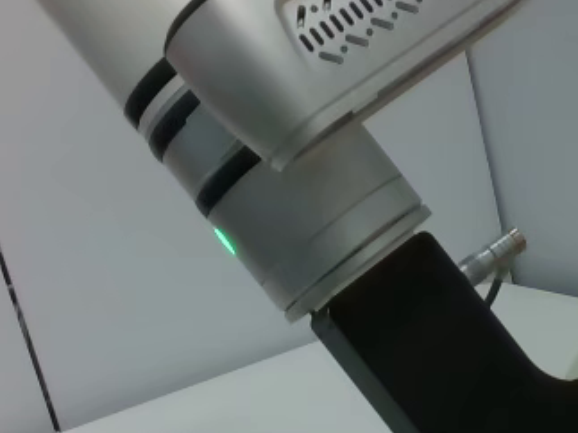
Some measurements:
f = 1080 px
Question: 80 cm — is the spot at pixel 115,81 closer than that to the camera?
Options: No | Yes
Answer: Yes

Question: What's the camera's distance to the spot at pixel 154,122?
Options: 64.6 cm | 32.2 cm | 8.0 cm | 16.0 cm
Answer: 32.2 cm

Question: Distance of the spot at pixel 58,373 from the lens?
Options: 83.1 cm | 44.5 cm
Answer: 83.1 cm

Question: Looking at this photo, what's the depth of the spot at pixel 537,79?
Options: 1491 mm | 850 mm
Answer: 850 mm

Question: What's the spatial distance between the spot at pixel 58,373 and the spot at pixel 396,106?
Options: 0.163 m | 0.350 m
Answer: 0.350 m

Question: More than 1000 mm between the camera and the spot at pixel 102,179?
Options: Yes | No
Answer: No

